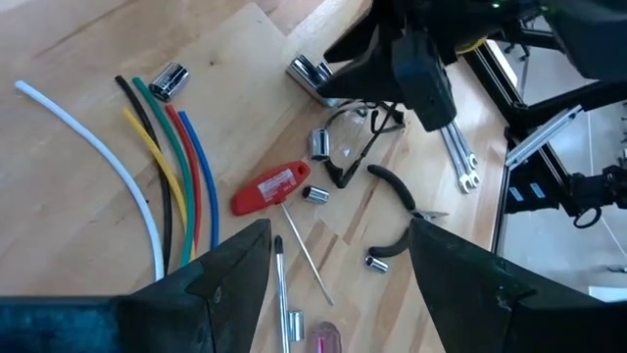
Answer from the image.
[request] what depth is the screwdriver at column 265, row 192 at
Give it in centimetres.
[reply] 24.3 cm
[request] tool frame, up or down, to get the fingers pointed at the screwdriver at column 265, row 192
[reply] down
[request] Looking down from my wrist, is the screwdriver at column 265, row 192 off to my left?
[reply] yes
